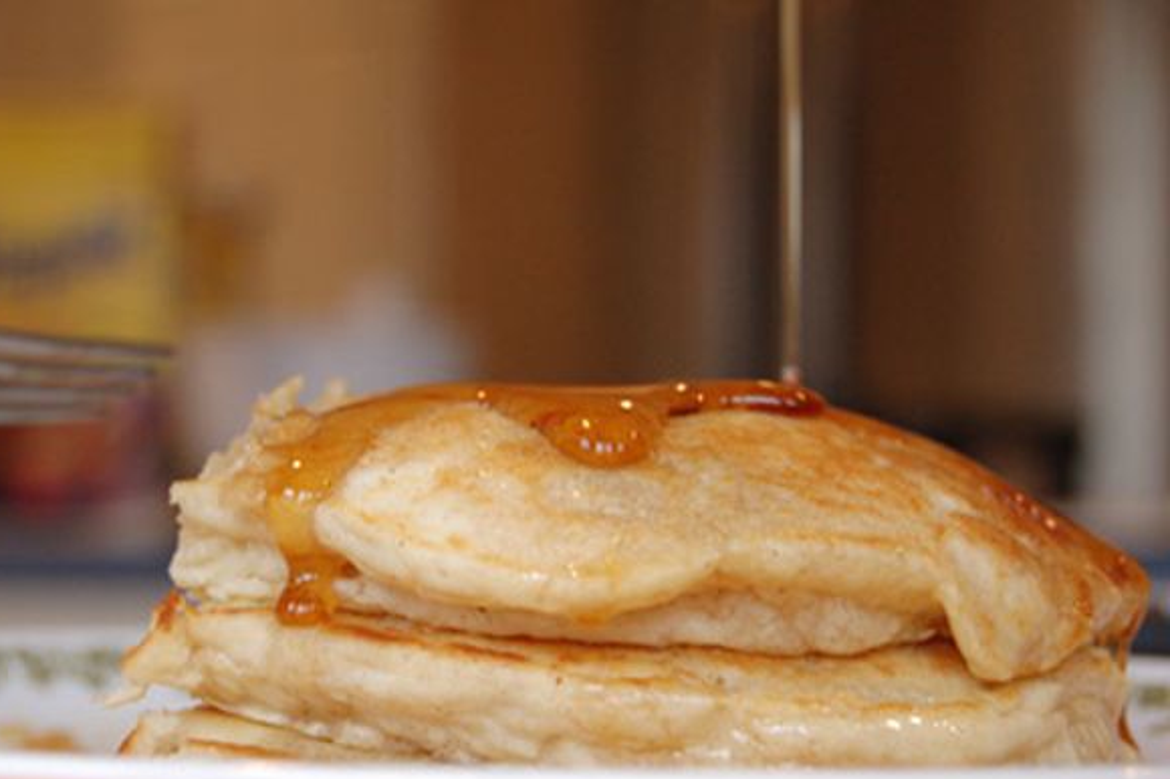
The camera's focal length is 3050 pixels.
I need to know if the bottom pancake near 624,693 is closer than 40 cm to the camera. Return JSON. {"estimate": true}
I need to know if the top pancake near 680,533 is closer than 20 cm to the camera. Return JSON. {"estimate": false}
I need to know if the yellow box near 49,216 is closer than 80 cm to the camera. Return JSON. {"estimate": false}
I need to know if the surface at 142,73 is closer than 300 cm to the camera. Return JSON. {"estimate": true}
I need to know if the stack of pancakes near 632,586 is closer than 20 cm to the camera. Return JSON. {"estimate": false}
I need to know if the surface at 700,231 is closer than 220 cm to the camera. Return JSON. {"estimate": true}
